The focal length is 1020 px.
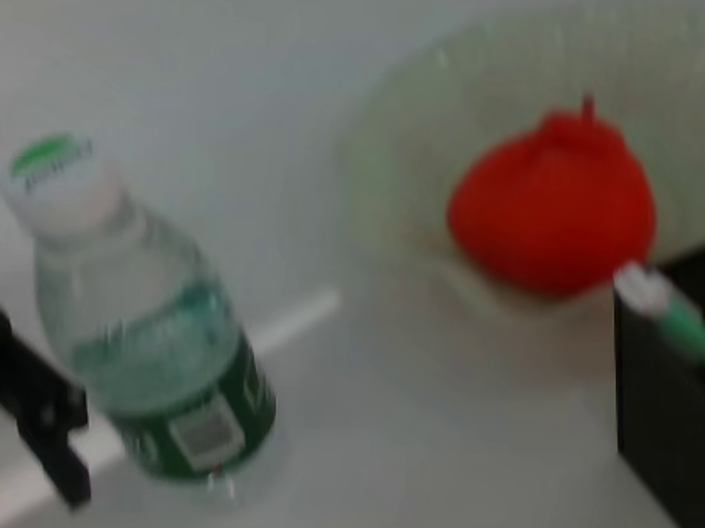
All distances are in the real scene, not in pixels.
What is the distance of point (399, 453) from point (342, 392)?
40mm

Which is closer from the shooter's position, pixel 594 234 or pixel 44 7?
pixel 594 234

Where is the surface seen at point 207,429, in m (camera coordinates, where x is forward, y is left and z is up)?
(0.356, 0.050, -0.057)

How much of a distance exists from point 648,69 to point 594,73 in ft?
0.084

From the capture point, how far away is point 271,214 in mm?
518

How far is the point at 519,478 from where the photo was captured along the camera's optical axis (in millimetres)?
389

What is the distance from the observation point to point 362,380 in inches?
17.08

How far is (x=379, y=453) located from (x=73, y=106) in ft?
1.075

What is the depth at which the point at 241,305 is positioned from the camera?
0.477 m

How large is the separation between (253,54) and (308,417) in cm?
28.2

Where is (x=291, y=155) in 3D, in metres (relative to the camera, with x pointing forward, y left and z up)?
(0.549, 0.033, 0.059)

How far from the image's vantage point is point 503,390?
417 millimetres

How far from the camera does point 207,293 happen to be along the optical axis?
1.084 ft

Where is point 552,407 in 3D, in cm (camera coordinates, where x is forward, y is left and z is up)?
(40.8, -8.0, -5.7)

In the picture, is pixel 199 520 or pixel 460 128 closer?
pixel 199 520

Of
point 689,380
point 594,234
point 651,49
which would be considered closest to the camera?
point 689,380

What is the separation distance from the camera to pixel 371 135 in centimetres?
47.1

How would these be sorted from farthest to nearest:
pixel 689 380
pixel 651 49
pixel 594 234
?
pixel 651 49
pixel 594 234
pixel 689 380

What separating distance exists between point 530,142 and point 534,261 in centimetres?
6.2

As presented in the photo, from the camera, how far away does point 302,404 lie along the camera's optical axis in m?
0.431

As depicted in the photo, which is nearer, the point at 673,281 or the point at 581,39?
the point at 673,281

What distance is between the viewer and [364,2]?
0.647m

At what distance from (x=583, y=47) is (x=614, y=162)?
103 mm
